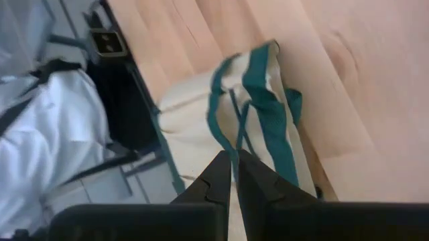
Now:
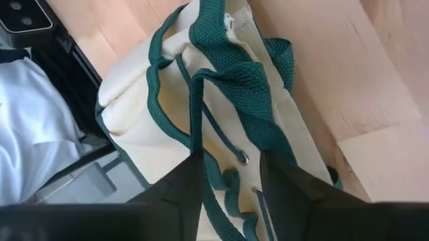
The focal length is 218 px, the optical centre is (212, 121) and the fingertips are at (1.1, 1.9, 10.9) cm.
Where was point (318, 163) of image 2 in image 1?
[308, 175]
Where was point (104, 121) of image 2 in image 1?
[159, 121]
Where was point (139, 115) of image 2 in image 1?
[191, 122]
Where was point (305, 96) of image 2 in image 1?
[303, 129]
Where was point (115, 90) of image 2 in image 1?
[176, 102]
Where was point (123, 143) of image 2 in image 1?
[170, 139]
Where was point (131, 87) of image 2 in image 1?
[191, 103]
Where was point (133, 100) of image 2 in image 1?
[189, 111]
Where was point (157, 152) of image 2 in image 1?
[195, 150]
